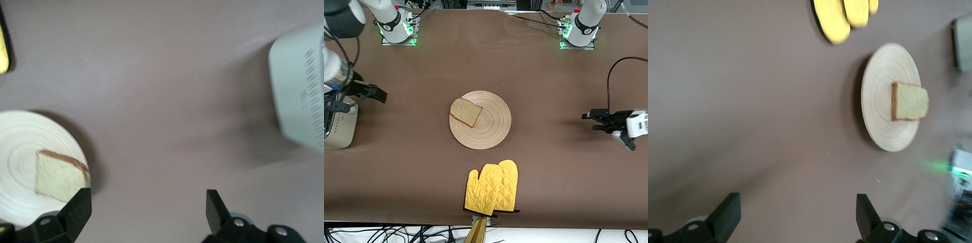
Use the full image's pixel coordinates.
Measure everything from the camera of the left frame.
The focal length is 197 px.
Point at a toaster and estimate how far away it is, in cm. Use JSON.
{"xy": [301, 96], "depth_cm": 35.8}
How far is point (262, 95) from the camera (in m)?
0.471
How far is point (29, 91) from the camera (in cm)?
48.0
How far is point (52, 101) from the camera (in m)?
0.483
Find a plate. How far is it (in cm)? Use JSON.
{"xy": [20, 152], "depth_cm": 49.6}
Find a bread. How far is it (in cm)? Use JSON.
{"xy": [61, 174], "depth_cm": 47.3}
